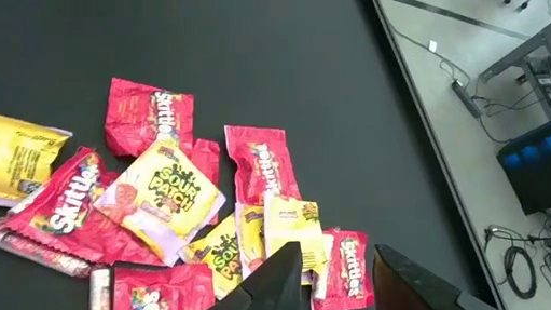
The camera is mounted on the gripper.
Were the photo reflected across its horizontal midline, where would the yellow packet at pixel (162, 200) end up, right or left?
left
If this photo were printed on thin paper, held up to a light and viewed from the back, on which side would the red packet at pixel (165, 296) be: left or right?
right
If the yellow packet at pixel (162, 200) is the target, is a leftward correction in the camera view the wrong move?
no
